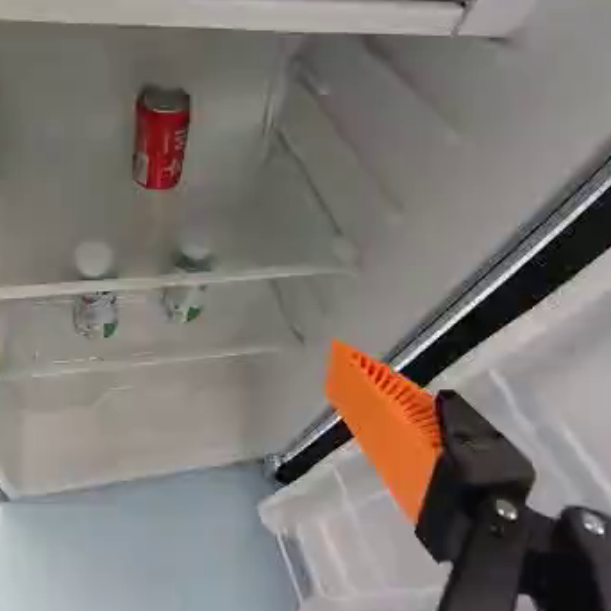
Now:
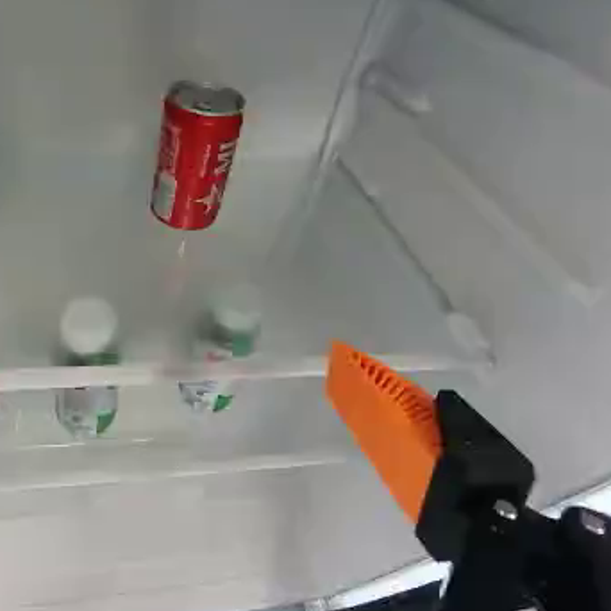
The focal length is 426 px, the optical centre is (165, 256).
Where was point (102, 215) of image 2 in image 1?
[97, 180]
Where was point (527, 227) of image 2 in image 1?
[374, 177]
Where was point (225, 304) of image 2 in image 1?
[189, 241]
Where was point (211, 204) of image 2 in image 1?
[174, 171]
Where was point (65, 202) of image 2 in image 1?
[68, 172]
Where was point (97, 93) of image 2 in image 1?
[88, 89]
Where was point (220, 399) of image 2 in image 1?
[191, 310]
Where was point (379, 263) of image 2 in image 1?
[301, 206]
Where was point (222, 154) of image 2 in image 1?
[178, 137]
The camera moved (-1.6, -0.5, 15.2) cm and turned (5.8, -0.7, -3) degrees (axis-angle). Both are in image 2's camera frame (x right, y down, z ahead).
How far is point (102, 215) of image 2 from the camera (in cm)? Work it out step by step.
In image 1: (97, 180)
Lens distortion: small
Corrected for the turn = (97, 180) rotated by (-5.8, 0.7, 3) degrees = (106, 221)
Shift in y = 221 - 215 = 6 px, too small to triangulate
Depth ≈ 47.5 cm
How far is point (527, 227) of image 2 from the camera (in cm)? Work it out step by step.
In image 1: (374, 177)
Lens distortion: small
Corrected for the turn = (374, 177) rotated by (-5.8, 0.7, 3) degrees = (381, 232)
Shift in x = 381 - 527 = -146 px
Pixels from centre = 381 - 165 = 216 px
Depth = (focal length × move right - pixels from centre × move ahead) / shift = (426 × (-1.6) - 216 × 15.2) / (-146) = (-681.6 - 3283.2) / (-146) = -3964.8 / (-146) = 27.2 cm
